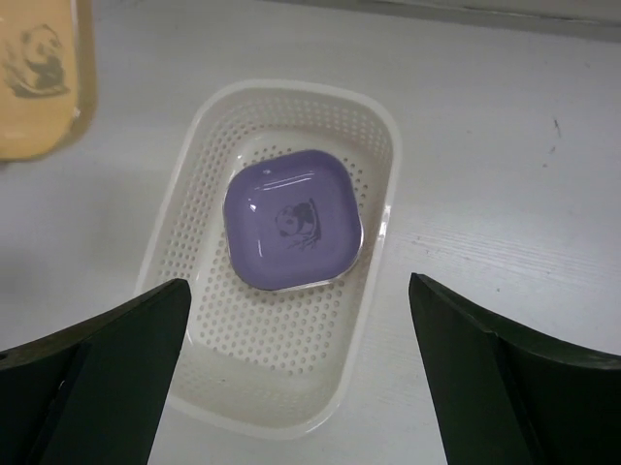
Could you say which is larger in real life, the glossy lavender panda plate at (292, 218) or the white perforated plastic bin at (266, 363)?
The white perforated plastic bin
In this photo, which way must the white perforated plastic bin at (266, 363) travel vertically to reach the glossy lavender panda plate at (292, 218): up or down?
Up
